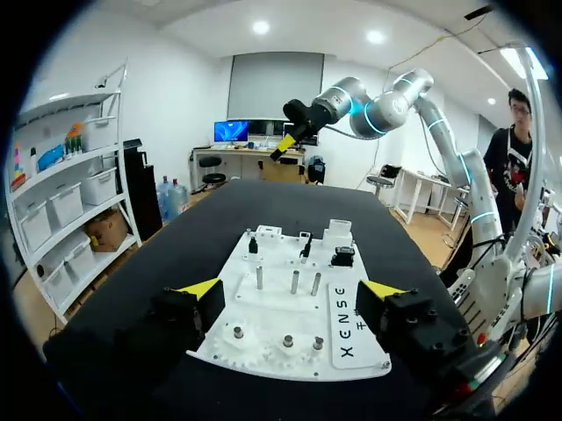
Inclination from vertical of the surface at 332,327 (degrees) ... 83
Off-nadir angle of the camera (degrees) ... 67
